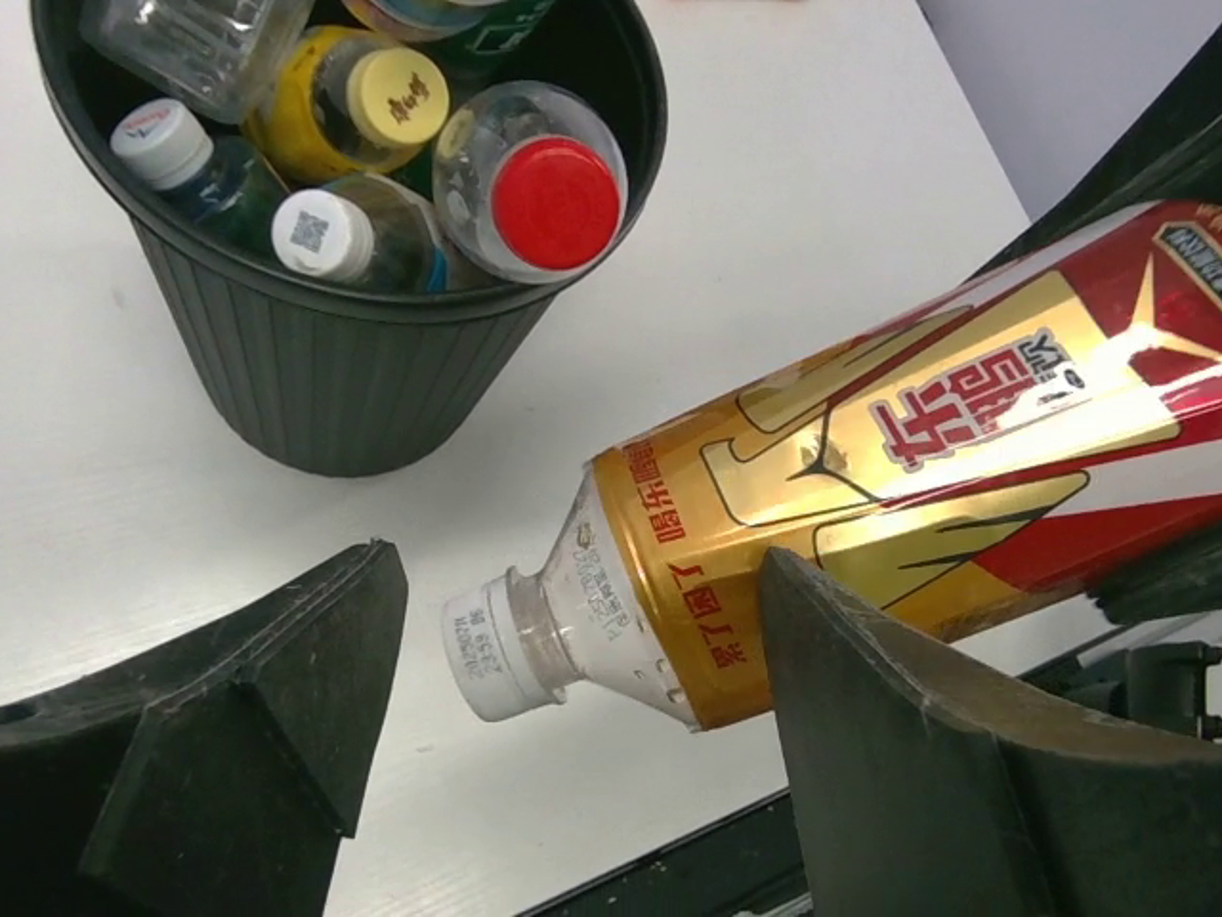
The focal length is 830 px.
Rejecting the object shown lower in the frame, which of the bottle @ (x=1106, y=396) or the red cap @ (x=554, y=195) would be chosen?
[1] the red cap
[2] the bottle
[1]
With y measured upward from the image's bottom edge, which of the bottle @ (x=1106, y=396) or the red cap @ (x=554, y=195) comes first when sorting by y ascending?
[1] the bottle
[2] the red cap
[1]
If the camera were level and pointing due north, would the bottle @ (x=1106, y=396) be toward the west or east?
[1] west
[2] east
[2]
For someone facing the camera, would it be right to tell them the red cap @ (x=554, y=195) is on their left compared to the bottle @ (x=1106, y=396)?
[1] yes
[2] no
[2]
